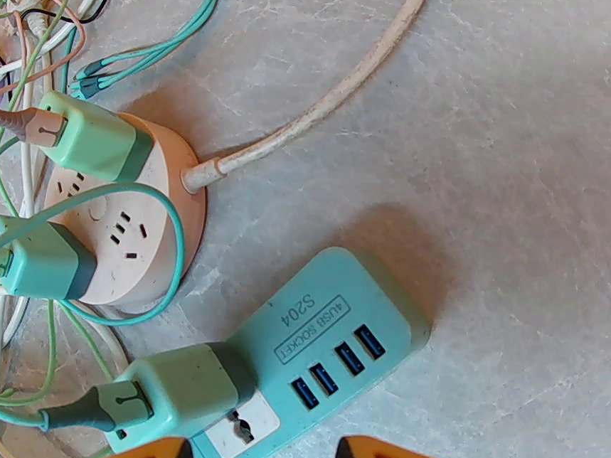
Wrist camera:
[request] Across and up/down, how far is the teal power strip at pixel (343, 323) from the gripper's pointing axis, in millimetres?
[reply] The gripper should go 29 millimetres right and 25 millimetres down.
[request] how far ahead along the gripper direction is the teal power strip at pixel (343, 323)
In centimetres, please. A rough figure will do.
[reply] 7 centimetres or so.
